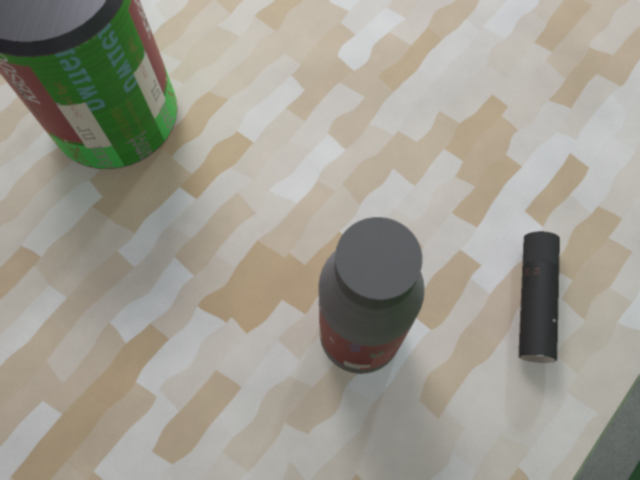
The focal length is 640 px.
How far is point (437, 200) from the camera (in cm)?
35.6
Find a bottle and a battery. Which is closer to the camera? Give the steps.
Bottle: at (370, 294), depth: about 21.4 cm
Battery: at (539, 297), depth: about 31.7 cm
Compare the depths: 21.4 < 31.7
Closer: bottle
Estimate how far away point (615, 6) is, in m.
0.40
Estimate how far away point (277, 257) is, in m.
0.34
